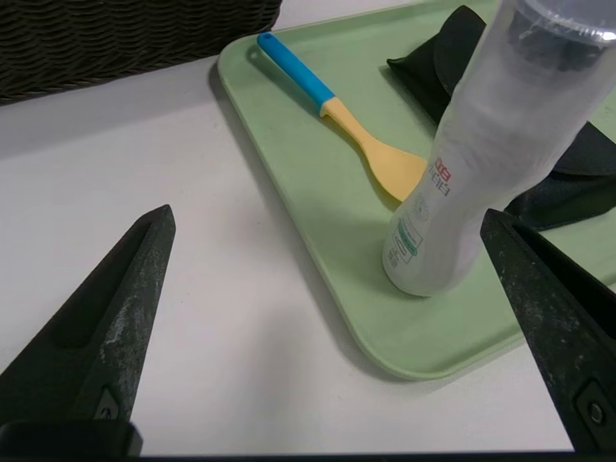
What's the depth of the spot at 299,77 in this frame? 0.285 m
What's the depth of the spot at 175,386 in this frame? 0.190 m
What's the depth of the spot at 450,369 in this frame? 0.199 m
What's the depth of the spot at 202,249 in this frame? 0.229 m
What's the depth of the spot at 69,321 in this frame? 0.077 m
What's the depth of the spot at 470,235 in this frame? 0.170 m
